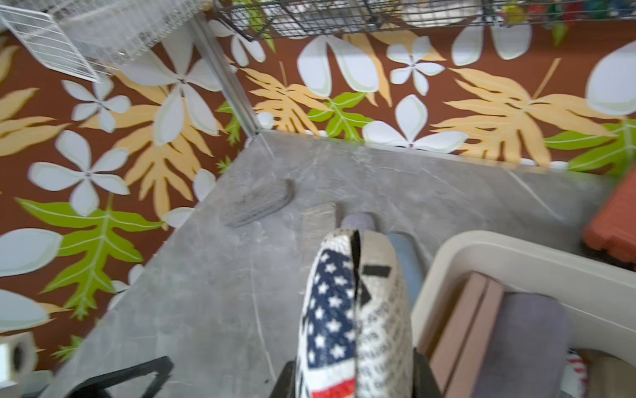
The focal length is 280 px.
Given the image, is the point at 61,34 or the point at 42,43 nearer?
the point at 61,34

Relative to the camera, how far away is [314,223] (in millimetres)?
504

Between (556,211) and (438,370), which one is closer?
(438,370)

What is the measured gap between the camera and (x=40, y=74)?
49.3 centimetres

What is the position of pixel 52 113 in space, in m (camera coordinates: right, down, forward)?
(-0.447, -0.132, 0.511)

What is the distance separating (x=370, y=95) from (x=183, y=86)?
0.44 meters

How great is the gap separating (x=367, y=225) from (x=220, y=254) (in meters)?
0.31

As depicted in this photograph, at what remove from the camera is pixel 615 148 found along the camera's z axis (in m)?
0.41

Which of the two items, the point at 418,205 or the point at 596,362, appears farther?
the point at 418,205

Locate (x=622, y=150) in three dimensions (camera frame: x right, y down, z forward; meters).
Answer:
(0.471, -0.070, 0.405)

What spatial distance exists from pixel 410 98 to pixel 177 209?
1.963 ft

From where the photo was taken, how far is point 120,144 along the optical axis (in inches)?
23.70

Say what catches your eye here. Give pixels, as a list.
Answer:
- newspaper-print glasses case (354, 314)

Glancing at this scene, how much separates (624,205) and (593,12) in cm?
24.2

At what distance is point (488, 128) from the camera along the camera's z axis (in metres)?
0.50

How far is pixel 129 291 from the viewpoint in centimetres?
59.4

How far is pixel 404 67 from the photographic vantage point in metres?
0.51

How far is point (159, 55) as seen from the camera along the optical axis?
63.6 cm
